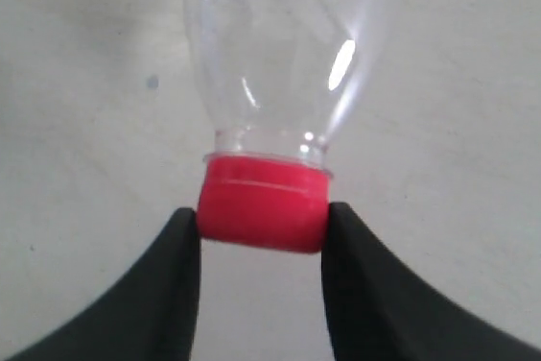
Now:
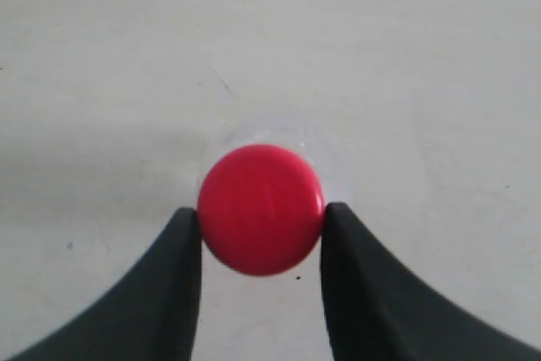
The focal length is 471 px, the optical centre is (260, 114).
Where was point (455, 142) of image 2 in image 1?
out of view
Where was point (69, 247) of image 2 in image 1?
[154, 80]
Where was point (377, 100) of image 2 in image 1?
out of view
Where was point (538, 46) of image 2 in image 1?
out of view
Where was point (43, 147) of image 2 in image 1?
out of view
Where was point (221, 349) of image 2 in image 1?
hidden
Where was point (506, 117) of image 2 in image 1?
out of view
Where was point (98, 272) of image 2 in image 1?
[197, 139]
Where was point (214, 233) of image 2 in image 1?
moved
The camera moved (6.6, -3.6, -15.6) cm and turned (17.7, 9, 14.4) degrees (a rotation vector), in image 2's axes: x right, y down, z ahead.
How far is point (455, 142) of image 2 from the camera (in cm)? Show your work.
Same point in image 1: out of view, so can't triangulate
Depth by eye ≈ 39.5 cm
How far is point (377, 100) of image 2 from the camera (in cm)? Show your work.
Same point in image 1: out of view, so can't triangulate
Depth by eye ≈ 40.8 cm
